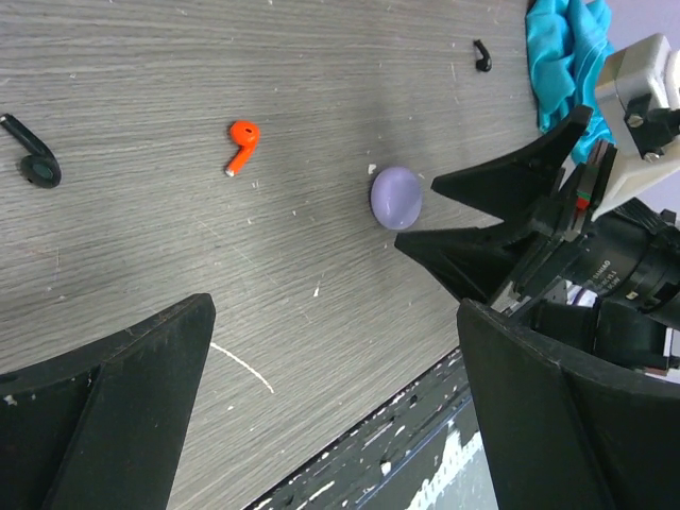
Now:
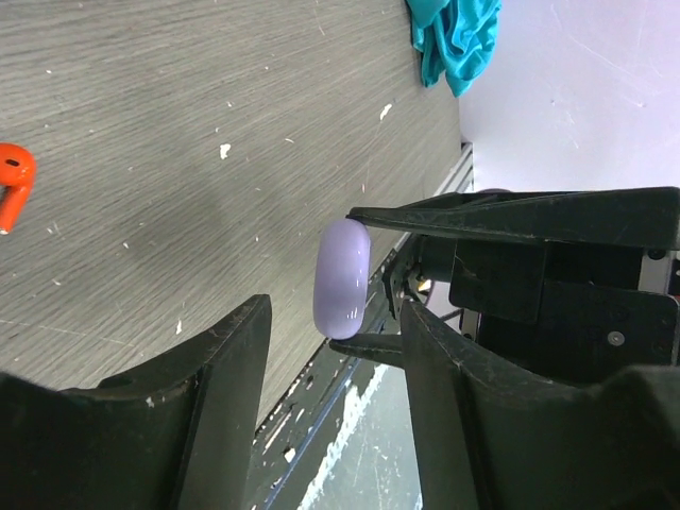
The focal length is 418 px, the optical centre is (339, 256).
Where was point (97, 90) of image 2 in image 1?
[298, 106]
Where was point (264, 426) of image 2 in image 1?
[366, 421]
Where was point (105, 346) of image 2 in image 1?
[266, 281]
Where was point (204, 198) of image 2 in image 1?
[351, 198]
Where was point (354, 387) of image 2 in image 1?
[456, 431]
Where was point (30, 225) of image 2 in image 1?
[244, 177]
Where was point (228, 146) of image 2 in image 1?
[375, 166]
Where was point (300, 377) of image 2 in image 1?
[405, 391]
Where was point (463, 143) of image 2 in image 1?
hidden
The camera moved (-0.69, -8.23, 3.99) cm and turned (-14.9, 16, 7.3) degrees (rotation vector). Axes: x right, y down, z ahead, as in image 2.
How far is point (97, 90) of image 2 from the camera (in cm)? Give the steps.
Same point in image 1: (298, 106)
Lens distortion: small
Without the rotation = (298, 106) rotated by (14.9, -16, -7.3) degrees = (125, -36)
Parallax in y = -36 - 90 = -126 px
Pixels from centre = -36 - 256 = -292 px
Depth = (focal length · move down - pixels from centre · move ahead) / parallax = (418 · (-8.23) - (-292) · 3.99) / (-126) = (-3440.14 - (-1165.08)) / (-126) = -2275.06 / (-126) = 18.1 cm
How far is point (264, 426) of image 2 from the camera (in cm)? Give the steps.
Same point in image 1: (366, 421)
Lens distortion: small
Without the rotation = (366, 421) rotated by (14.9, -16, -7.3) degrees = (263, 309)
Parallax in y = 309 - 426 = -117 px
Pixels from centre = 309 - 256 = 53 px
Depth = (focal length · move down - pixels from centre · move ahead) / parallax = (418 · (-8.23) - 53 · 3.99) / (-117) = (-3440.14 - 211.47) / (-117) = -3651.61 / (-117) = 31.2 cm
